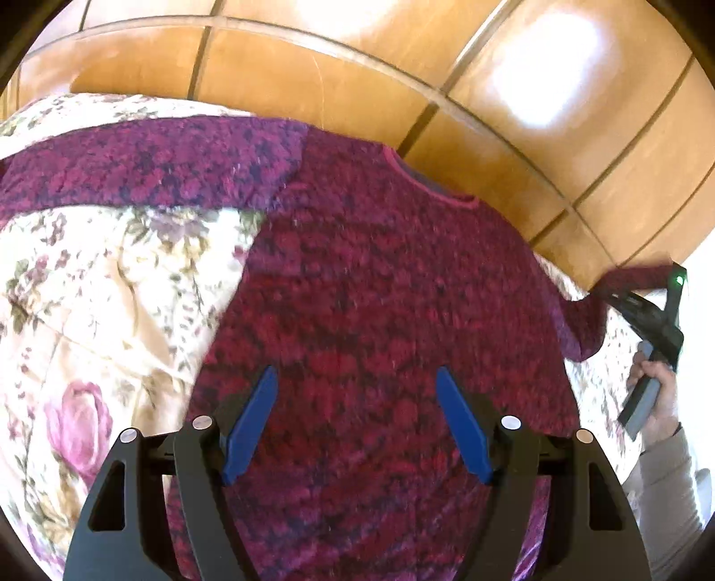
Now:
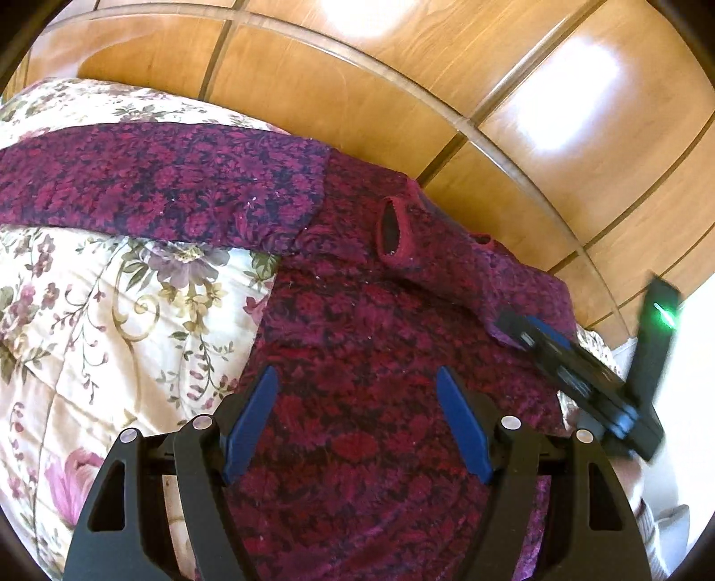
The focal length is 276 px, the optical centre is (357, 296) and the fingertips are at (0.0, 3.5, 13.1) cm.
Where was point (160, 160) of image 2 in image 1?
[156, 145]
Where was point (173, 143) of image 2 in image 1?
[167, 131]
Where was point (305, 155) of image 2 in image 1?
[284, 132]
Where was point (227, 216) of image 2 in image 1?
[216, 180]
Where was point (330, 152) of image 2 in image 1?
[308, 129]
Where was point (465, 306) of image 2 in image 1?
[446, 250]
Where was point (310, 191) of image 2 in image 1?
[289, 158]
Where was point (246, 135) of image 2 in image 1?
[231, 121]
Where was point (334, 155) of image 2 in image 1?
[312, 131]
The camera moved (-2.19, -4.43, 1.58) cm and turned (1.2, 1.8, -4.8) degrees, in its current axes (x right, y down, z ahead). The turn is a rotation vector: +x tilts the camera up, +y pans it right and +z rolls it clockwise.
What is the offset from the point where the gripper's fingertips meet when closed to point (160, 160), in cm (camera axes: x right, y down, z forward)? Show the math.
Match in image 1: (156, 145)
Lens distortion: too large to triangulate
Estimated depth ~ 16.1 cm
Right of the camera ~ -16.1 cm
Down from the camera ~ -11.1 cm
Offset = (right, down, depth) - fingertips = (-16.1, -11.1, 16.1) - (0.0, 3.5, 13.1) = (-16.1, -14.6, 3.0) cm
Between the fingers? no
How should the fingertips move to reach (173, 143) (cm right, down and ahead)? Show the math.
Match in image 1: (167, 131)
Lens distortion: too large to triangulate
Estimated depth ~ 17.6 cm
Right of the camera ~ -16.4 cm
Down from the camera ~ -13.7 cm
Offset = (right, down, depth) - fingertips = (-16.4, -13.7, 17.6) - (0.0, 3.5, 13.1) = (-16.4, -17.2, 4.5) cm
Between the fingers? no
